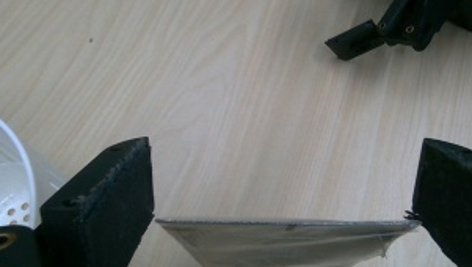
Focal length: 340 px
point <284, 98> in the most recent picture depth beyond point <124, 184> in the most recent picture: 18 cm
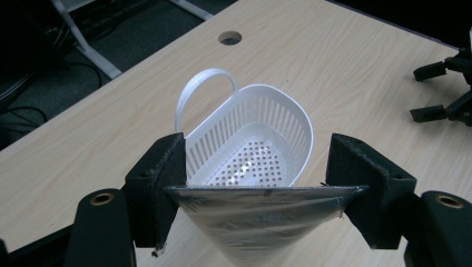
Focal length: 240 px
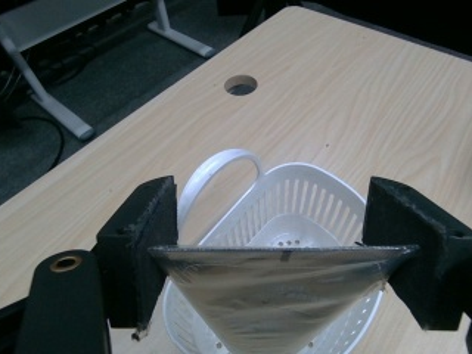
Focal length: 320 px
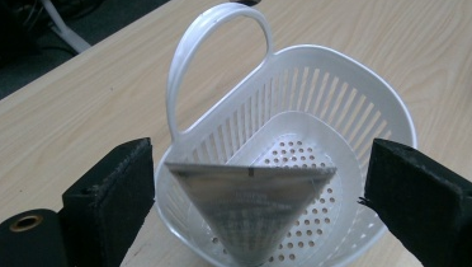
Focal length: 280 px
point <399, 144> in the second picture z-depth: 36 cm
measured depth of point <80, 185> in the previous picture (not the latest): 39 cm
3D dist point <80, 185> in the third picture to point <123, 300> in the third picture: 36 cm
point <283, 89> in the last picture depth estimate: 23 cm
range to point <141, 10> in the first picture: 31 cm
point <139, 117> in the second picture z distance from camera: 40 cm
